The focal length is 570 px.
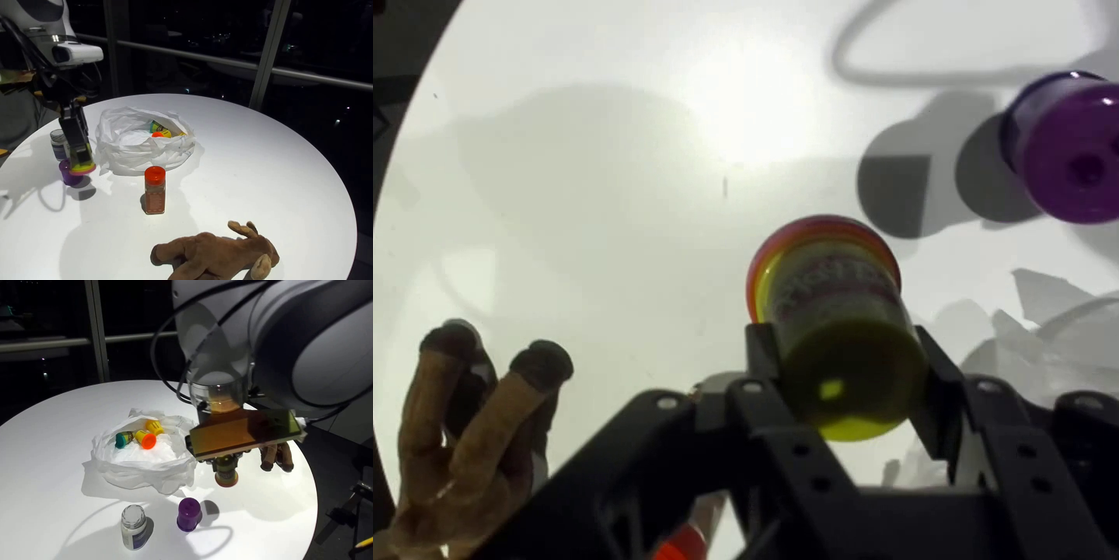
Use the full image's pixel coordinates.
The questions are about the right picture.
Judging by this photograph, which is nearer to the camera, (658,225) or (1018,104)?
(1018,104)

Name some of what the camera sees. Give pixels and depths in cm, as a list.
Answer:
- Play-Doh tub (844, 336): 14.4 cm

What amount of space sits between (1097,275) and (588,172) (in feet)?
0.823

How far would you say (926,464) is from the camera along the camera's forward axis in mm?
315

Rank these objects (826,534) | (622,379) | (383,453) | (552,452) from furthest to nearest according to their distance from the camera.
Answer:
(383,453) > (552,452) > (622,379) > (826,534)

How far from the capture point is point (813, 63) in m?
0.252

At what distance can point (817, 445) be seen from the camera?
0.098 m

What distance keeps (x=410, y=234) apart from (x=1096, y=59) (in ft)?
1.219

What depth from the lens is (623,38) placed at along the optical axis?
26.8cm

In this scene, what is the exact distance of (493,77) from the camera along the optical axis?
293 millimetres

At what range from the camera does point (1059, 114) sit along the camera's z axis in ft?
0.605

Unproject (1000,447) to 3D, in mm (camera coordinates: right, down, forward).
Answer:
(44, 29, 99)

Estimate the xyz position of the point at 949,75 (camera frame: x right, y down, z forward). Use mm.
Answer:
(85, -85, 241)

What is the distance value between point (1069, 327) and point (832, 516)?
0.236 m

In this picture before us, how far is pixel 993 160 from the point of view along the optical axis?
0.250 m

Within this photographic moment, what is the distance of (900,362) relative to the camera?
0.147 m

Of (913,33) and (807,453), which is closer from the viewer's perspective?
(807,453)

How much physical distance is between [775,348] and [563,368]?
242 mm
